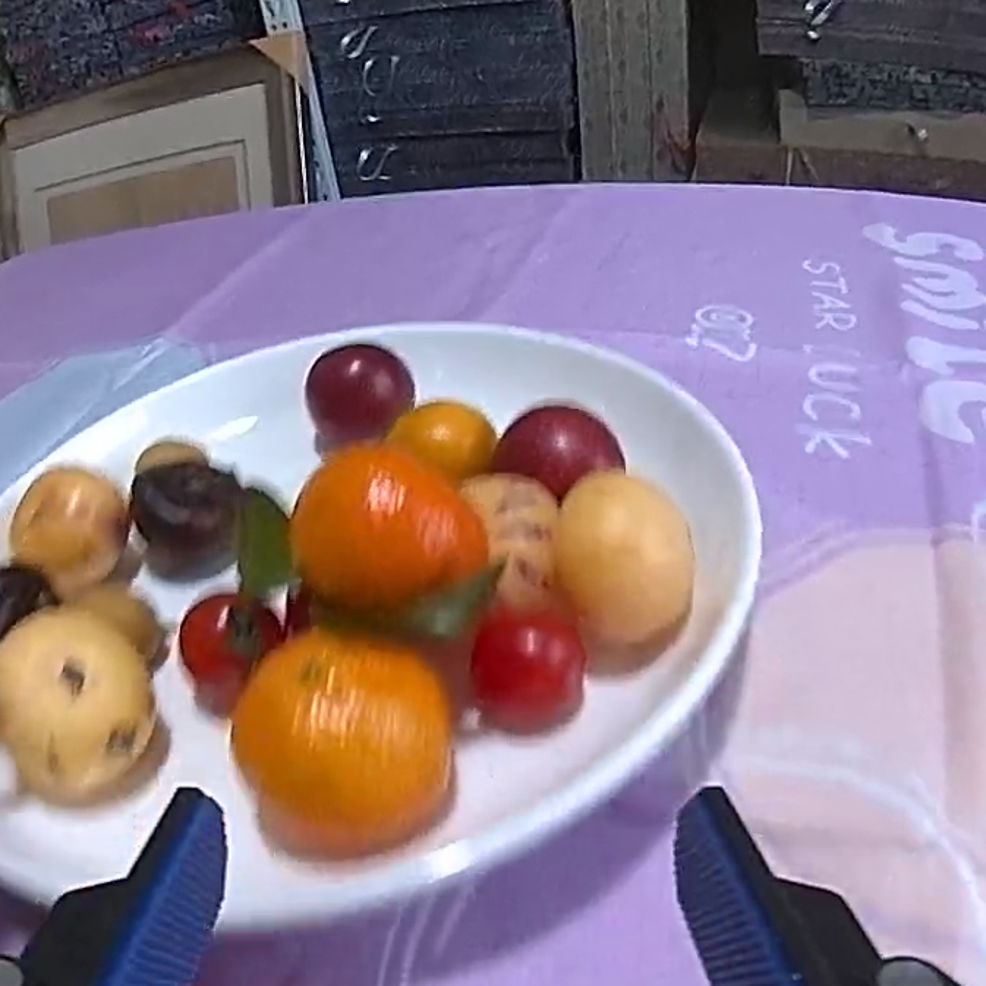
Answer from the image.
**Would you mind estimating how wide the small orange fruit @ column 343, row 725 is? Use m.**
Roughly 0.048 m.

